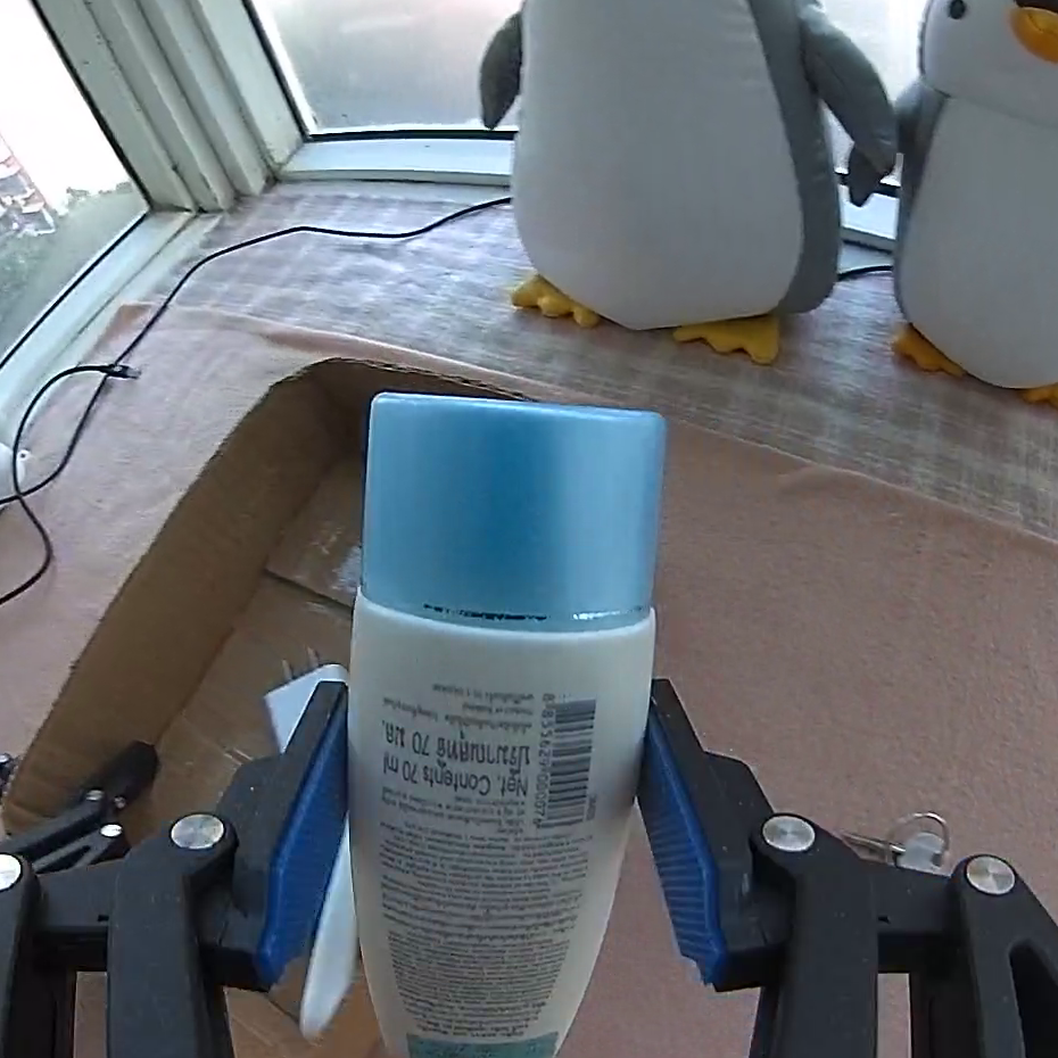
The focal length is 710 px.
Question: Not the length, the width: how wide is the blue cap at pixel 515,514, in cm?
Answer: About 2.8 cm.

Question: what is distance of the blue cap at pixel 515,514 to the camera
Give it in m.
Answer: About 0.089 m.

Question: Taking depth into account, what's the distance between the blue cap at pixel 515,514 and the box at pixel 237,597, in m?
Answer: About 0.263 m.

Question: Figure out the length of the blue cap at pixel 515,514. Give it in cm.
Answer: About 4.1 cm.

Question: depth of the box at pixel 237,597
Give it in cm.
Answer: About 31.8 cm.

